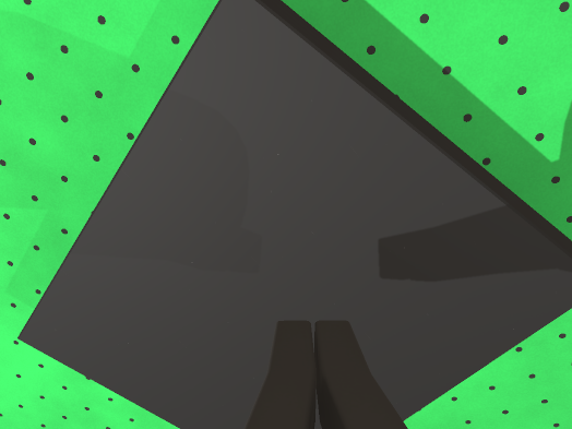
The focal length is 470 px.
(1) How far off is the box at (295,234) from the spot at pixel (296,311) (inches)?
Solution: 1.4in
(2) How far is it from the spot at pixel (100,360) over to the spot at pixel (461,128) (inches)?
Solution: 6.9in
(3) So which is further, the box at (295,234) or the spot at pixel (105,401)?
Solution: the spot at pixel (105,401)
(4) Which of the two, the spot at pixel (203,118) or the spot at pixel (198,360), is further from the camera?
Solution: the spot at pixel (198,360)
